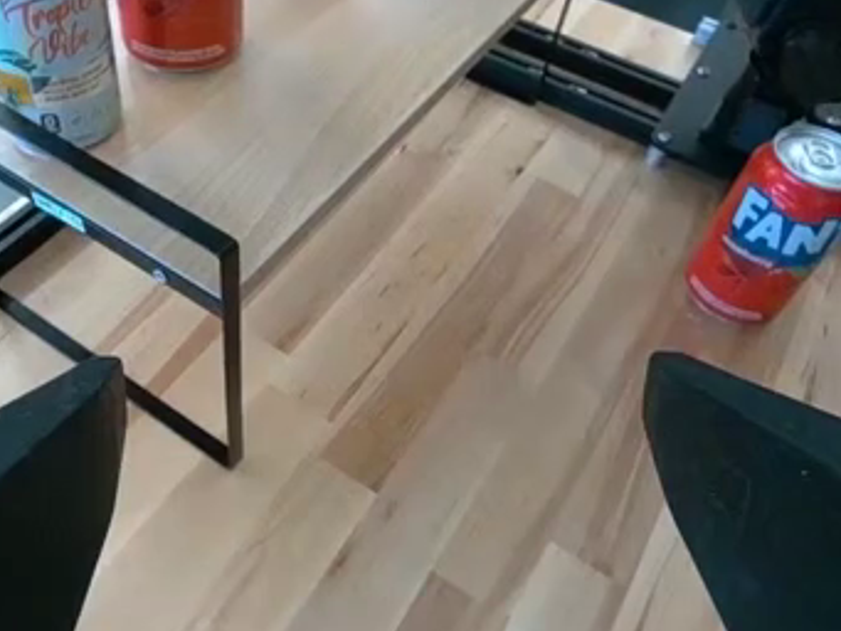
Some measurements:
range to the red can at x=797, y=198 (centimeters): 44.6
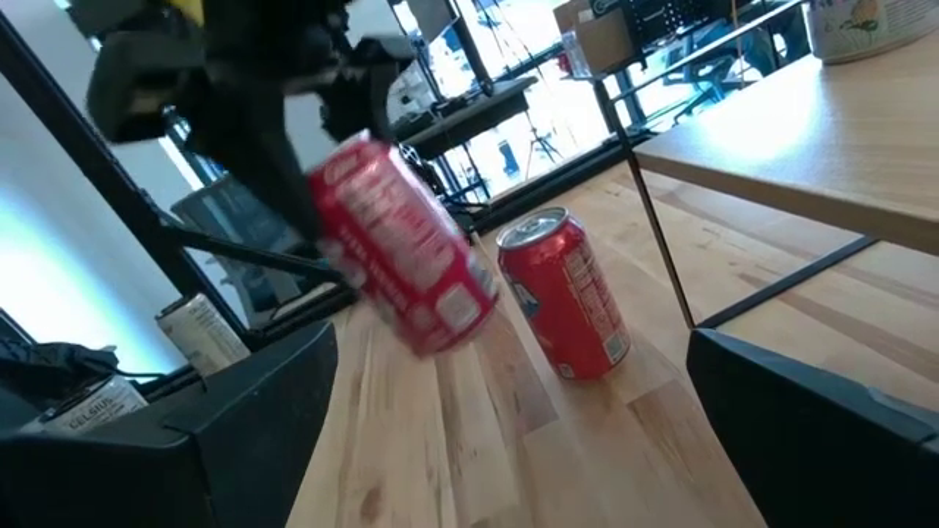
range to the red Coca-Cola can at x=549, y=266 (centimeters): 31.9
